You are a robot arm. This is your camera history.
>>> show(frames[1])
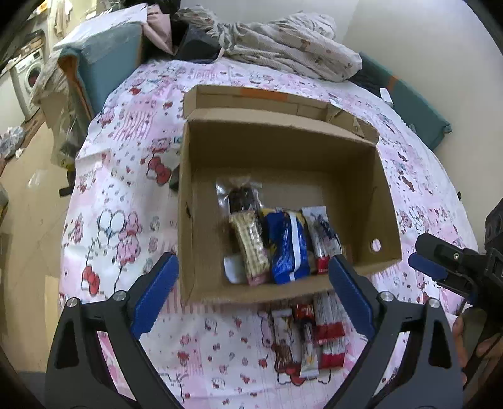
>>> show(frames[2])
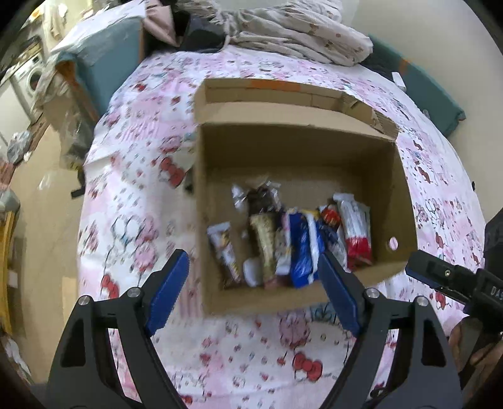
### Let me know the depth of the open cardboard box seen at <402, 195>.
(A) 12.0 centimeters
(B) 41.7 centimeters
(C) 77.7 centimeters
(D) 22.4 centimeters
(D) 22.4 centimeters

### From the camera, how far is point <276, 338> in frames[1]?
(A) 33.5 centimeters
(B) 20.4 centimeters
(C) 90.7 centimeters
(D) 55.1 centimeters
(B) 20.4 centimeters

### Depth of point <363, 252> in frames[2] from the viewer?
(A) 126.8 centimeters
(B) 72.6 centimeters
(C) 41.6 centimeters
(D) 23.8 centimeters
(D) 23.8 centimeters

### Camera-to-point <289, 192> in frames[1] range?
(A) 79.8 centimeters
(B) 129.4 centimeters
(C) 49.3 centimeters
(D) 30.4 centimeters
(D) 30.4 centimeters

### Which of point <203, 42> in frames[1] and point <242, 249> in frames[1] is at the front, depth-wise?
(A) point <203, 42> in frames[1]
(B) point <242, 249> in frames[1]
(B) point <242, 249> in frames[1]

